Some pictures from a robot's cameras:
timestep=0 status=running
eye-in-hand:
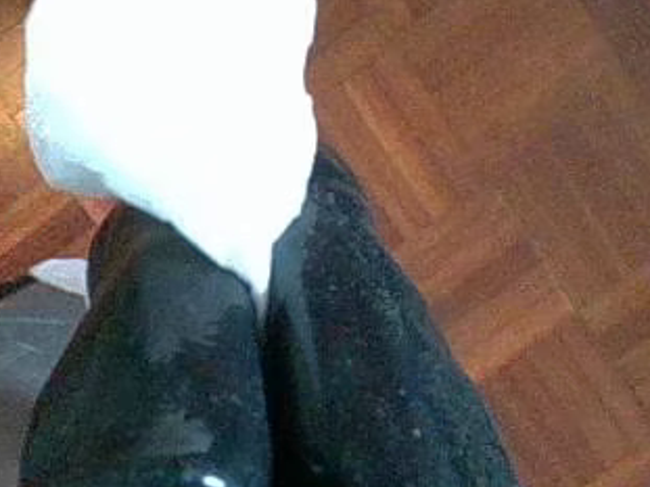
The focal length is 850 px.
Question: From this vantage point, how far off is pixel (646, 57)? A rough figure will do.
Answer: The depth is 69 cm.

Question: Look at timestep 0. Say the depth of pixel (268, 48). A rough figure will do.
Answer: Depth: 7 cm.

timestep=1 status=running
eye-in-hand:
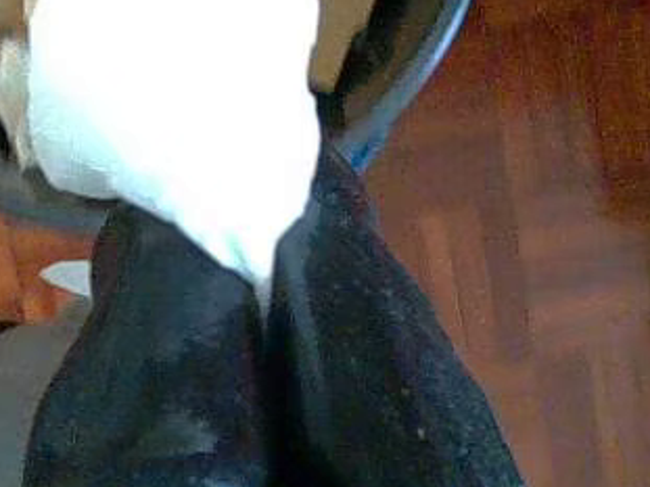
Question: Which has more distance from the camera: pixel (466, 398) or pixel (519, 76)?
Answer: Pixel (519, 76) is further.

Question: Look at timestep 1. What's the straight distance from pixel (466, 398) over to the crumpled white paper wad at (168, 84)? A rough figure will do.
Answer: Around 3 cm, point to point.

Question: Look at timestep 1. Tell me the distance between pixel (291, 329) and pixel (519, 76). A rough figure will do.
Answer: Roughly 66 cm in a straight line.

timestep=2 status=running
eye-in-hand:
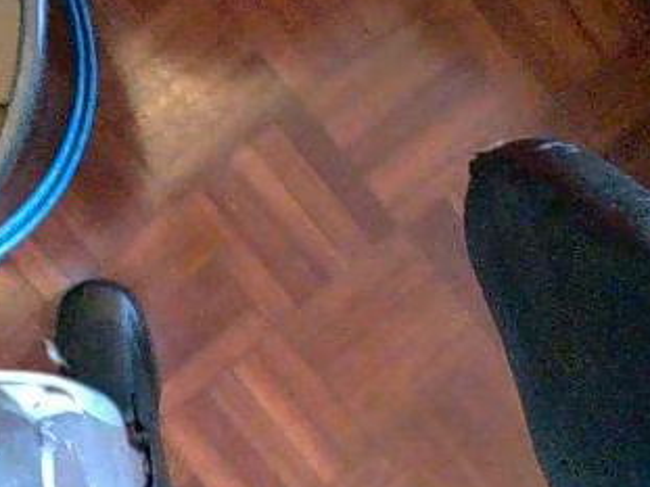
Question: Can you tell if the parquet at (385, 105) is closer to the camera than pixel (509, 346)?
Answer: Nope.

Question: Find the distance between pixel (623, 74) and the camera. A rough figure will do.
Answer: Close to 70 cm.

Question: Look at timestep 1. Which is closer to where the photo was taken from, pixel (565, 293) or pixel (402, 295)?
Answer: pixel (402, 295)

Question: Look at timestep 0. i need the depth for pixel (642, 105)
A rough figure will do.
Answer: Roughly 70 cm from the viewpoint.

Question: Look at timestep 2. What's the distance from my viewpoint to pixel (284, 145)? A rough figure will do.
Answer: Estimated at 67 cm.

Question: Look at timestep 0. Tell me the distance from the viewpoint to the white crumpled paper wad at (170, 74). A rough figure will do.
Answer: The depth is 7 cm.

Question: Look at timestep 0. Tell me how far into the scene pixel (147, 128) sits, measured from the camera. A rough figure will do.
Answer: Depth: 6 cm.

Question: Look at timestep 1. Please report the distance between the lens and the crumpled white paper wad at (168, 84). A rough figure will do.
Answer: 7 cm from the camera.

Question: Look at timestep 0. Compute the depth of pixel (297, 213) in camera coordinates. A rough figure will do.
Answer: Somewhere near 7 cm.

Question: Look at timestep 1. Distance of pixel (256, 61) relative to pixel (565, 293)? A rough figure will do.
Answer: 67 cm

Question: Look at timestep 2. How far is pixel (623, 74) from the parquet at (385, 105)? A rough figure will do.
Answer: Estimated: 19 cm.

